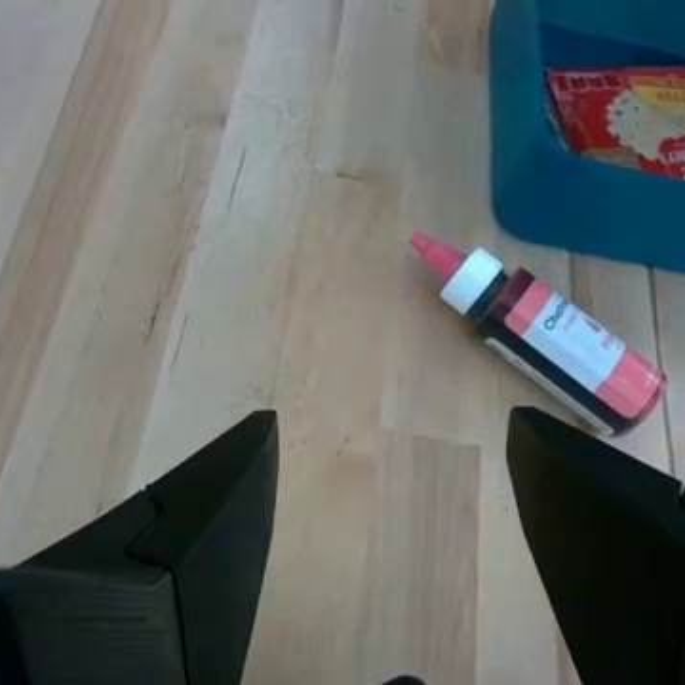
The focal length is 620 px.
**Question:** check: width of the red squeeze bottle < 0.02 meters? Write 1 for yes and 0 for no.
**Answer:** 0

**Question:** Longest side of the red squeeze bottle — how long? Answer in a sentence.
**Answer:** At its longest, the red squeeze bottle measures roughly 0.119 meters.

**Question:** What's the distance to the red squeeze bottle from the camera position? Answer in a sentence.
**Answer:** Judging by eye, the red squeeze bottle is 0.249 meters from the camera.

